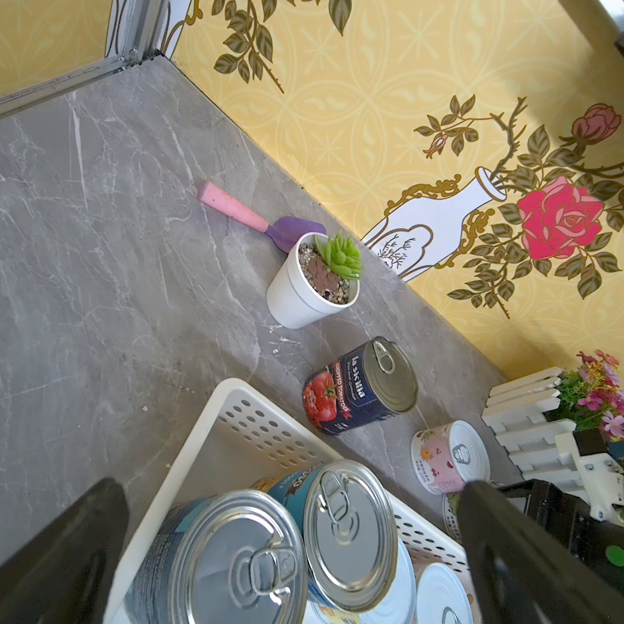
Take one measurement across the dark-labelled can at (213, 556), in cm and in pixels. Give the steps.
Real size ≈ 9.5 cm
Edge pixels: (146, 556), (305, 556)
Apparent size = 305 − 146 = 159 px
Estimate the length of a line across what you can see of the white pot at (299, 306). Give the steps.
Real size ≈ 7.6 cm
Edge pixels: (286, 258), (328, 315)
Apparent size = √((328 − 286)² + (315 − 258)²) = 71 px
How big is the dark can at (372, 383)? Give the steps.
Real size ≈ 12.3 cm
Edge pixels: (310, 419), (409, 363)
Apparent size = √((409 − 310)² + (419 − 363)²) = 114 px
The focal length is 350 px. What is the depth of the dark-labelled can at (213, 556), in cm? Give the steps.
Depth = focal length × real size / apparent size = 350 × 9.5 / 159 = 20.9 cm
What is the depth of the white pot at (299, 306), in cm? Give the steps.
Depth = focal length × real size / apparent size = 350 × 7.6 / 71 = 37.5 cm
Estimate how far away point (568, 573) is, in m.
0.064
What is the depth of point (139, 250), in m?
0.377
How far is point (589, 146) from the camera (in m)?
0.461
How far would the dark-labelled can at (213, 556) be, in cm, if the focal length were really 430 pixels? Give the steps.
Depth = focal length × real size / apparent size = 430 × 9.5 / 159 = 25.7 cm
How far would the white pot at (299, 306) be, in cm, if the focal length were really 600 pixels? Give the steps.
Depth = focal length × real size / apparent size = 600 × 7.6 / 71 = 64.2 cm
